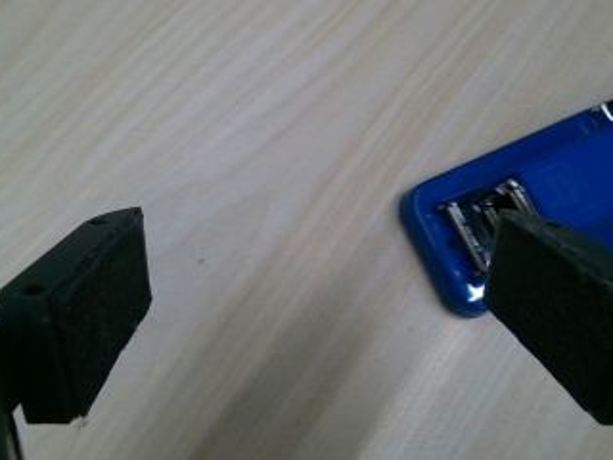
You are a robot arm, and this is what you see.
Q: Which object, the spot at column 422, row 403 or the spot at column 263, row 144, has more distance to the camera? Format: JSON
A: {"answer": "spot at column 263, row 144"}
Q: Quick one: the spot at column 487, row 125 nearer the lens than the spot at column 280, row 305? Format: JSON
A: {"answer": false}
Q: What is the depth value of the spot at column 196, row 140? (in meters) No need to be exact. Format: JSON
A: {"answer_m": 0.16}
